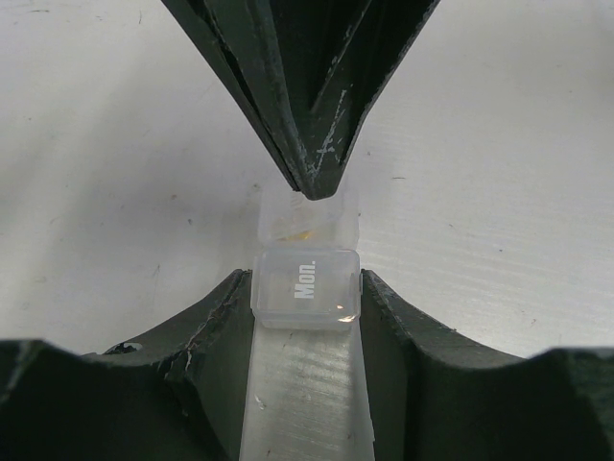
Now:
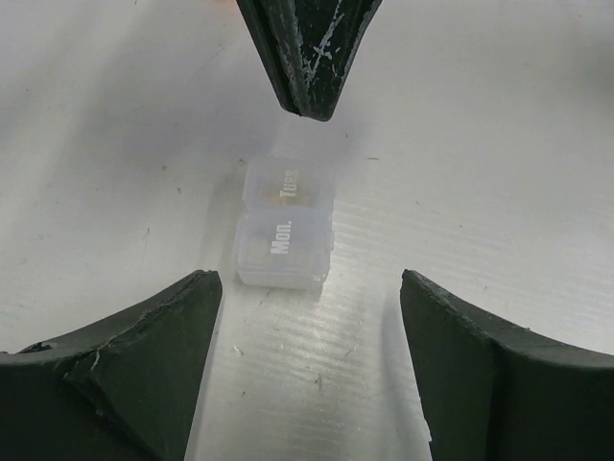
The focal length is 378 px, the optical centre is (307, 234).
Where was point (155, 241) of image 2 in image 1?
[166, 279]
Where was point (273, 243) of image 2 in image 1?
[297, 286]
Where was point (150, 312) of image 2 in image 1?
on the gripper
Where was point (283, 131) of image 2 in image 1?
hidden
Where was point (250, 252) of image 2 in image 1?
[270, 293]
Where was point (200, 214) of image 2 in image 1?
[213, 248]
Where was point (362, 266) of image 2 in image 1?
hidden
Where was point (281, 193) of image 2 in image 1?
[300, 221]
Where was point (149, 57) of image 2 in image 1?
[155, 78]
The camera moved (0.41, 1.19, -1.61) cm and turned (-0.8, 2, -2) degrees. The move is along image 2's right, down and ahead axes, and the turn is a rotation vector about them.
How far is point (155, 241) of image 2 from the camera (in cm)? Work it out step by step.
In image 1: (166, 279)
Lens distortion: small
With the camera's turn undone = (166, 279) rotated by (0.8, -2, 2) degrees = (150, 269)
Disparity in y = 269 - 241 = 28 px
Pixels from centre = 269 - 234 = 35 px
Depth = (focal length * move down - pixels from centre * move ahead) / disparity = (378 * 1.19 - 35 * (-1.61)) / 28 = (449.82 - (-56.35)) / 28 = 506.17 / 28 = 18.1 cm
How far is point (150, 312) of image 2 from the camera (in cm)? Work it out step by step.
In image 1: it moves with the camera, so can't triangulate
Estimated depth ~ 9.8 cm
